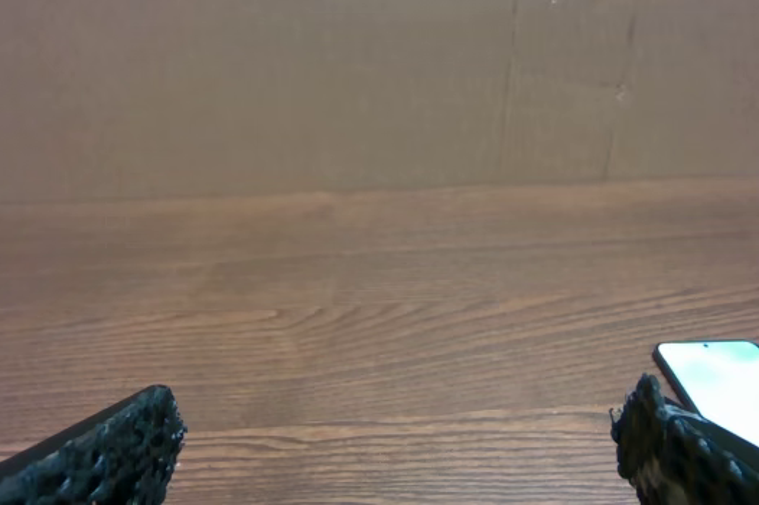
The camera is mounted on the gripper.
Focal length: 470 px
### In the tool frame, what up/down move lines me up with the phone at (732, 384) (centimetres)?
Down 14.6 centimetres.

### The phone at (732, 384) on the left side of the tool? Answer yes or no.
No.

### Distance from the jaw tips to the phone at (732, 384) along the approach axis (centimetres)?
Approx. 16.7 centimetres.

